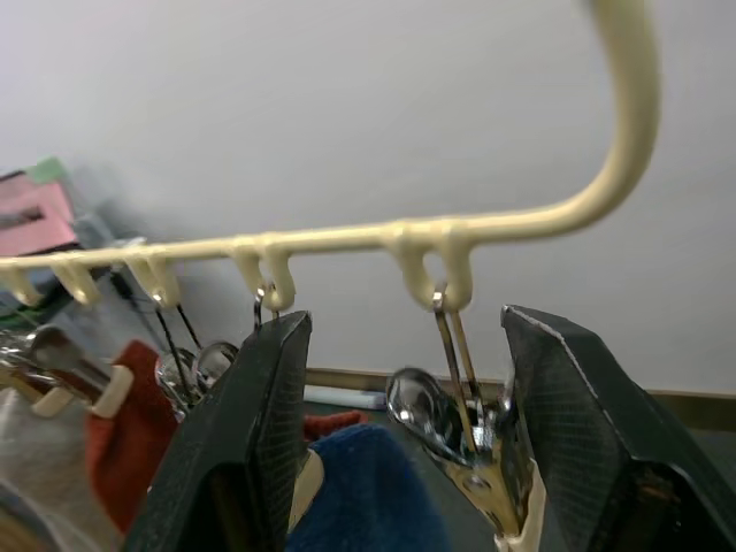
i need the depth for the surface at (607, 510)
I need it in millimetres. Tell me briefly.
65 mm from the camera.

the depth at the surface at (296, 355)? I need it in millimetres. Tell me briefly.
Estimated at 88 mm.

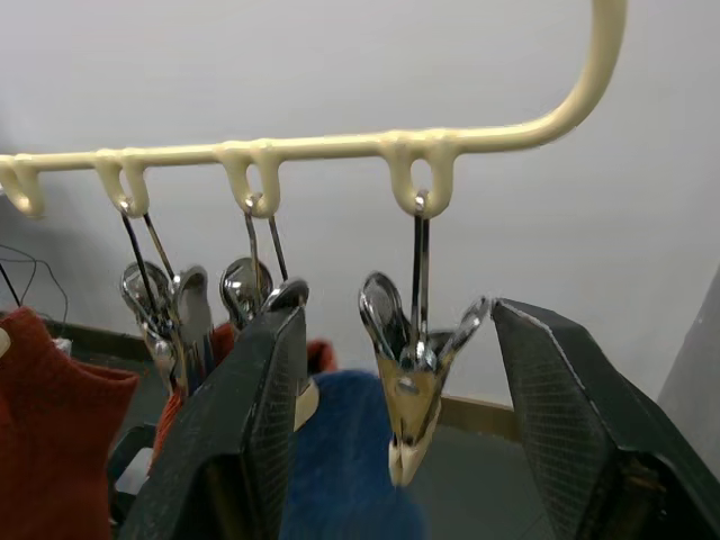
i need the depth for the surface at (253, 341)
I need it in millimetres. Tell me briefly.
82 mm from the camera.

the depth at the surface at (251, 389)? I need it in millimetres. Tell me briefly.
Estimated at 69 mm.

